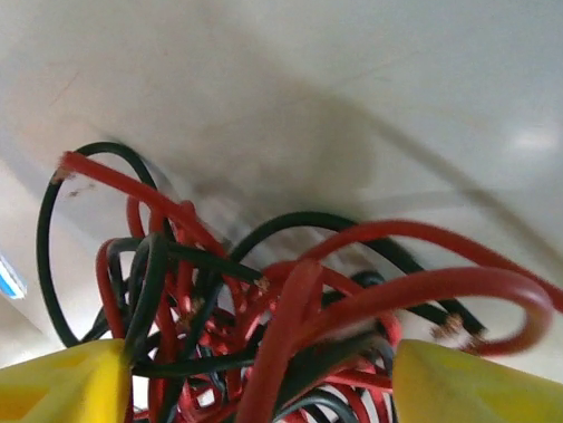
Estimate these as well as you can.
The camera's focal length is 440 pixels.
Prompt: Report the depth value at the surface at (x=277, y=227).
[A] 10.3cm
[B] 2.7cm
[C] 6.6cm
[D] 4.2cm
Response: A

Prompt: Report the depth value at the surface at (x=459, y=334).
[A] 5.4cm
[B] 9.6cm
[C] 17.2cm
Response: B

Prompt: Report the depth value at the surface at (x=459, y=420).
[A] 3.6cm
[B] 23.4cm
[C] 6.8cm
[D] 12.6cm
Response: C

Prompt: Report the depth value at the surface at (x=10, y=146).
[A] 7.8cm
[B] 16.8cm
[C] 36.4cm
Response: B

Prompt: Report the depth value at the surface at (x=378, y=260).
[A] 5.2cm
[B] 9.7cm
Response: B

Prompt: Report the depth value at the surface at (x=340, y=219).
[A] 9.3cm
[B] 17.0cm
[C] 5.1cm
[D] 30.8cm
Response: A

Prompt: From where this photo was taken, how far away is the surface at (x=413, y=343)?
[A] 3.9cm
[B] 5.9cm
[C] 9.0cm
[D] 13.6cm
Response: C

